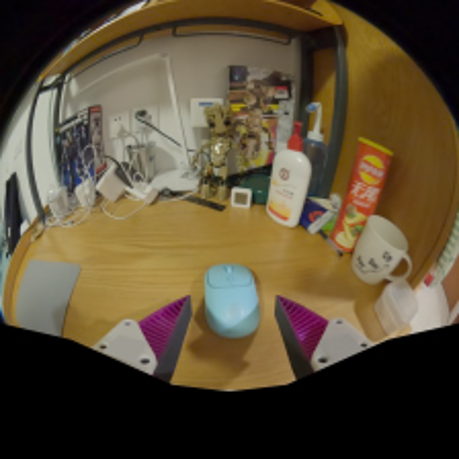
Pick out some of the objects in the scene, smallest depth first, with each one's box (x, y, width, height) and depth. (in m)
light blue computer mouse: [205, 264, 55, 74], 0.188 m
white lotion pump bottle: [266, 121, 45, 106], 0.285 m
blue spray bottle: [303, 102, 25, 95], 0.359 m
white power adapter: [76, 178, 20, 29], 0.380 m
white power adapter: [96, 164, 29, 39], 0.387 m
white power adapter: [125, 184, 33, 21], 0.390 m
small white digital clock: [232, 186, 20, 23], 0.395 m
golden robot figurine: [193, 105, 41, 96], 0.416 m

